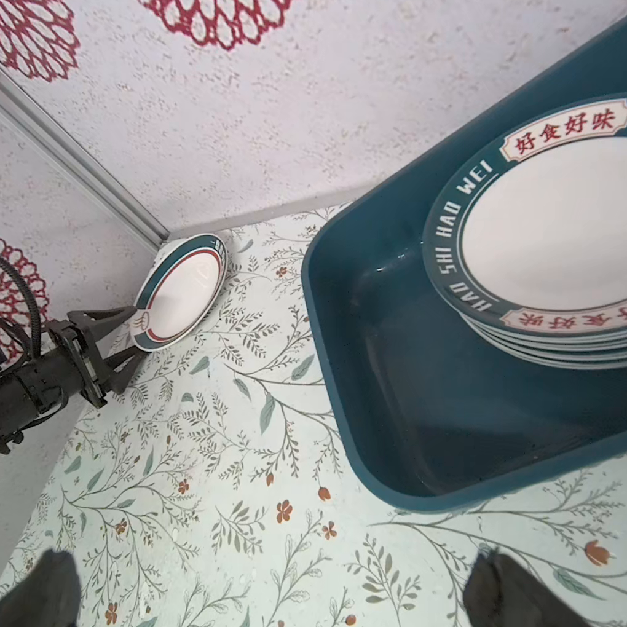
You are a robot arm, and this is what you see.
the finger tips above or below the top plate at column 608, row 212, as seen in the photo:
Below
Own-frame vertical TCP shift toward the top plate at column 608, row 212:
Up
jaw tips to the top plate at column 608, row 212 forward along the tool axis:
20.8 centimeters
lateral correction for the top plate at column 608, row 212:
Right
